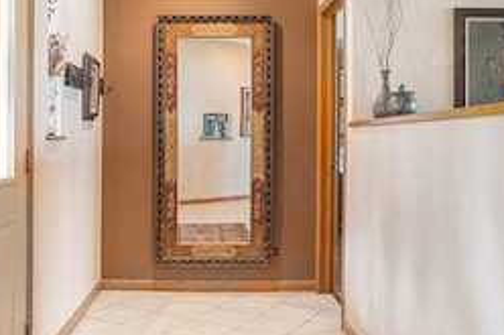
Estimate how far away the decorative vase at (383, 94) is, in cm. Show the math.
Opposite edges: (383, 70), (380, 118)
Actual size ≈ 25.7 cm
Apparent size = sqrt((383 - 380)^2 + (118 - 70)^2) = 48 px
Focal length ≈ 590 px
Distance from the camera = focal length * actual size / apparent size = 590 * 25.7 / 48 = 315.9 cm
